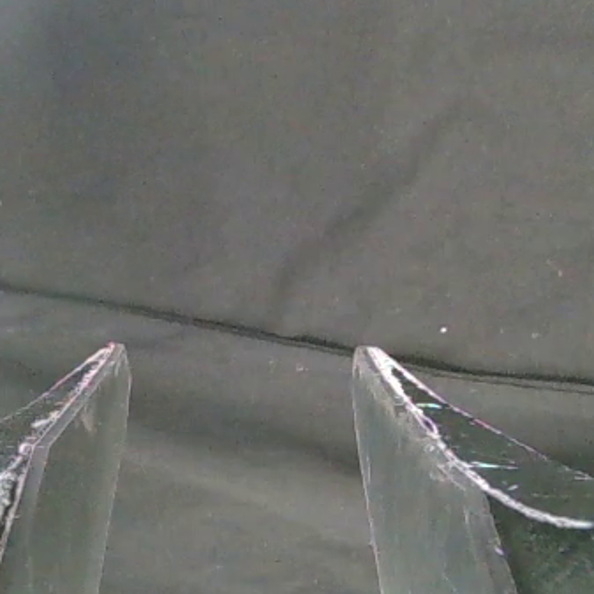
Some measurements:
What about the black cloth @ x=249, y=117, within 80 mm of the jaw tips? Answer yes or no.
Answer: No.
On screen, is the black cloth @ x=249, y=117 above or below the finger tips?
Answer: Above.
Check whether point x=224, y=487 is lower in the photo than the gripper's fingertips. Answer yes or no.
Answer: Yes.
